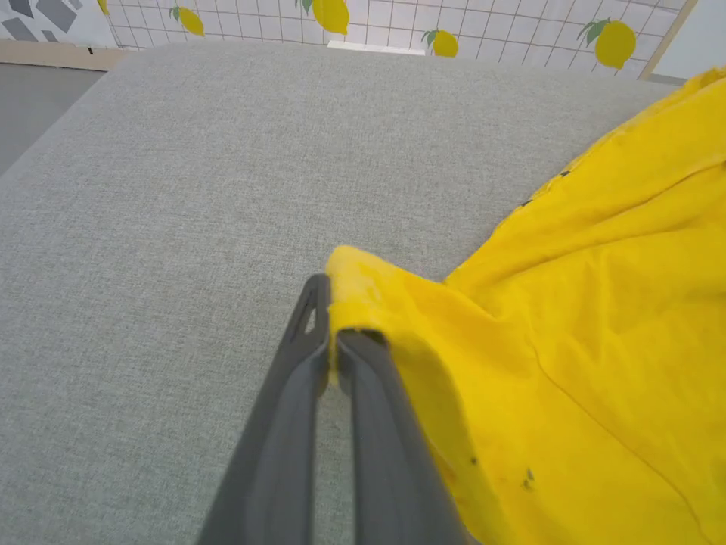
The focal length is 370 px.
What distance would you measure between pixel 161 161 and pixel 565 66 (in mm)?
873

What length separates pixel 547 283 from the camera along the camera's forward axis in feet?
0.64

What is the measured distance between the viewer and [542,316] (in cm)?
18.6

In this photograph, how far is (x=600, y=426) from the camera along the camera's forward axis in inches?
6.52

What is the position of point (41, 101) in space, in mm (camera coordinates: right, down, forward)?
(-837, -446, 834)

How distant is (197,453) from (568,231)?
0.22 metres

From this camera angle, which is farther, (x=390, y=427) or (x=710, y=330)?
(x=710, y=330)

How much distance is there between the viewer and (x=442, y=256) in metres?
0.21

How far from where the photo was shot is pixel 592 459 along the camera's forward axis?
157mm

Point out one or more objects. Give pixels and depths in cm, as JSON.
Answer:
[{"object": "gridded panel", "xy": [519, 34], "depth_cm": 76.0}]

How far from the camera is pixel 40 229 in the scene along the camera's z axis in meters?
0.21

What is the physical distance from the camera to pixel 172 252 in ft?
0.67

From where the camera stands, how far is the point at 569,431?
0.534 ft

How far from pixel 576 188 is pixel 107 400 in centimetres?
28.1

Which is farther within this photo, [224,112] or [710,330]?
[224,112]

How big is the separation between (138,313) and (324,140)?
0.17 meters

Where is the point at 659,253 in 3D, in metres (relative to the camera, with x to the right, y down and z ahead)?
(0.151, -0.010, 0.202)

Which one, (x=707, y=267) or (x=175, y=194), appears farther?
(x=175, y=194)
